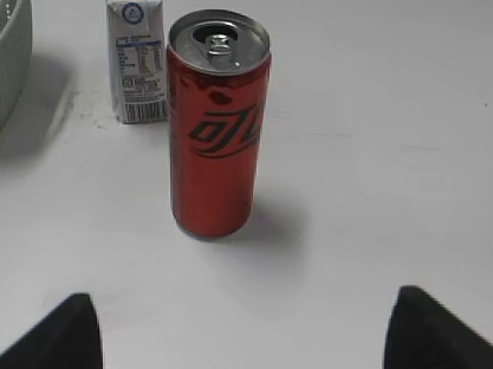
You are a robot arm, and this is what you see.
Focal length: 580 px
side-to-side offset of the cola from fingertips
Give it in cm.
Answer:
1.2 cm left
Checking: how far is the cola from my camera right now?
Options: 29.9 cm | 46.2 cm
Answer:
29.9 cm
